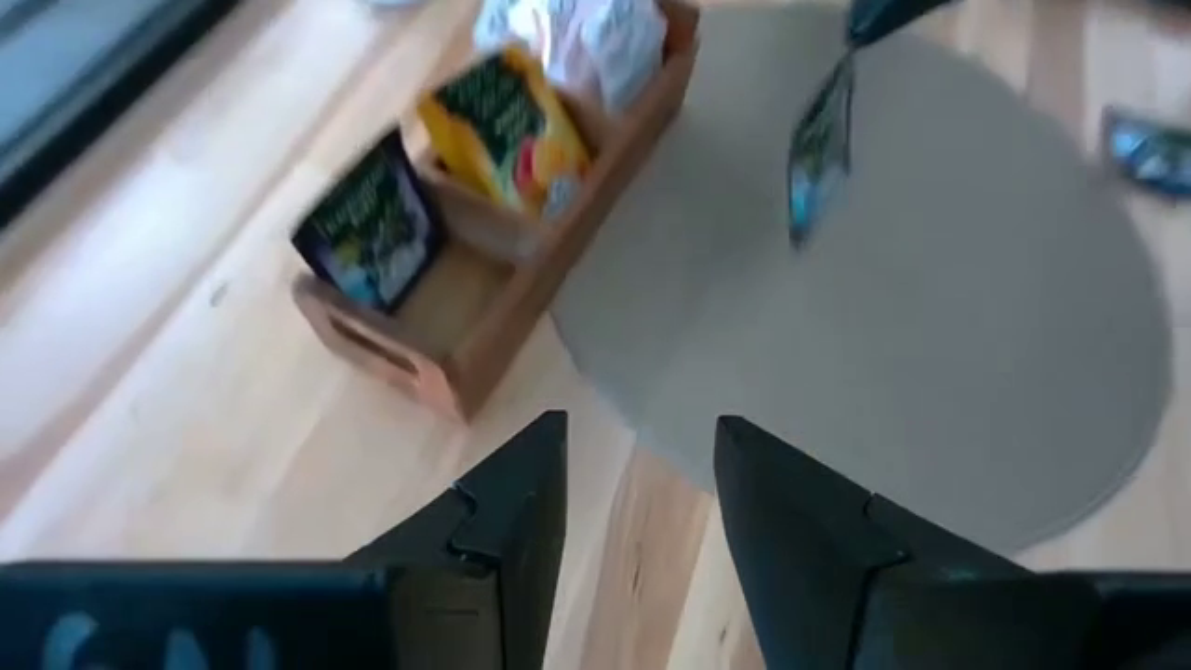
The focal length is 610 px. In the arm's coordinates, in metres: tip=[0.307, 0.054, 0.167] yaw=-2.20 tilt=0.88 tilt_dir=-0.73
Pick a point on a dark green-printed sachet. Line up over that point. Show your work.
Dark green-printed sachet: pixel (373, 227)
Spot straight below the gripper: (580, 583)
Error right in the picture ≈ -0.094 m
Error up in the picture ≈ 0.127 m
Picture right, in the arm's axes = (cos(yaw), sin(yaw)) = (cos(-2.20), sin(-2.20)) = (-0.589, -0.808)
Picture up, in the arm's axes = (-sin(yaw), cos(yaw)) = (0.808, -0.589)
Move = error right × picture right + error up × picture up = -0.094 × (-0.589, -0.808) + 0.127 × (0.808, -0.589) = (0.158, 0.001) m
Target = tip + move = (0.307, 0.054) + (0.158, 0.001) = (0.465, 0.055) m
Distance to move = √(0.158² + 0.001²) = 0.158 m
Lined up before the move (within 0.02 m)? 0.158 ≥ 0.02, so no
